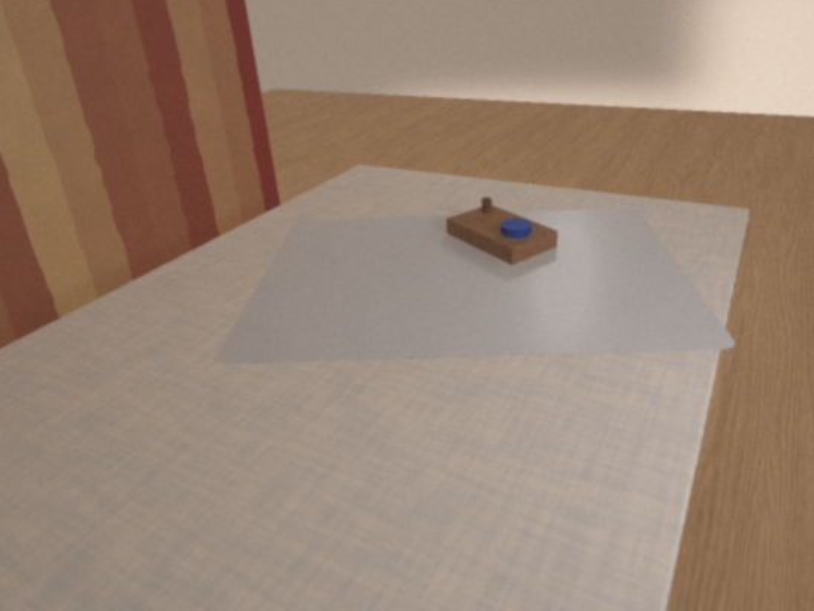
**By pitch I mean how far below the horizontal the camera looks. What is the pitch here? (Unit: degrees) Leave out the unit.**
30

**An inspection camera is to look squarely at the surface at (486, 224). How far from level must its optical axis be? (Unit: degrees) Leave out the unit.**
90

